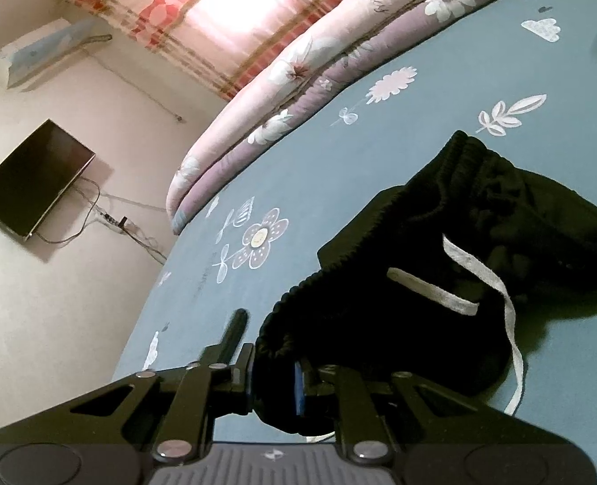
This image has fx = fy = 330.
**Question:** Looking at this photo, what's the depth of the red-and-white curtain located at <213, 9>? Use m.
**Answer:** 1.971 m, roughly.

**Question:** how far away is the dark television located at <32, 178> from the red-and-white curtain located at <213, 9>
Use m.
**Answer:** Roughly 1.714 m.

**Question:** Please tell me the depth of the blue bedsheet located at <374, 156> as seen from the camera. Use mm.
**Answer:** The camera is 570 mm from the blue bedsheet located at <374, 156>.

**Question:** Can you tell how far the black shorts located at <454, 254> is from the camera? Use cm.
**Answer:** 17.7 cm or so.

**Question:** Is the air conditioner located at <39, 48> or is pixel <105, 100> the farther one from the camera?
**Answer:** Looks like pixel <105, 100>.

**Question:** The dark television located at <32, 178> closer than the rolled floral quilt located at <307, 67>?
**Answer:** No.

